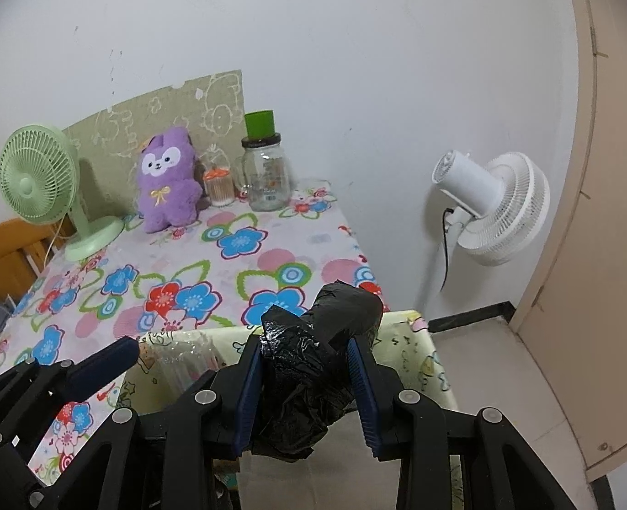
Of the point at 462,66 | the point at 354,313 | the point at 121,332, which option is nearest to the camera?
the point at 354,313

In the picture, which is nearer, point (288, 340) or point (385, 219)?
point (288, 340)

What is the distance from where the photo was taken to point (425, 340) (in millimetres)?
156

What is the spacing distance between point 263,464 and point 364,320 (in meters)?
0.093

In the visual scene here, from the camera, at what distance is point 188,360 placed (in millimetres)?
167

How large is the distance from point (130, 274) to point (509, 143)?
3.252 ft

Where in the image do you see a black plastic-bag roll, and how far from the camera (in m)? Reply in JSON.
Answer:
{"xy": [313, 366], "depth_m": 0.106}

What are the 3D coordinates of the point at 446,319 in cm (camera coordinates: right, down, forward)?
(57.4, 27.0, 109.6)

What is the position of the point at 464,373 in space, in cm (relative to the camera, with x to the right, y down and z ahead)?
(62.4, 47.5, 96.0)

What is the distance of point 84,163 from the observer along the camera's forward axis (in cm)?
51.2

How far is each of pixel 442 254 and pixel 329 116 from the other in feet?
1.825

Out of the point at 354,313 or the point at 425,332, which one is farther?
the point at 425,332

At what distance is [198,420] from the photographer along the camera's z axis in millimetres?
63

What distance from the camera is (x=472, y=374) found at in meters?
0.950

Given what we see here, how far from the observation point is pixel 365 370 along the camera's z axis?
9.1cm

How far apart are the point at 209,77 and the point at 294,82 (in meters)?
0.181

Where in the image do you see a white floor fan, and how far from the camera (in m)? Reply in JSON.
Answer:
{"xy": [491, 206], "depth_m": 0.527}

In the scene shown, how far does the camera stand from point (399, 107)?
57.8 cm

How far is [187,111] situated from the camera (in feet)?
1.699
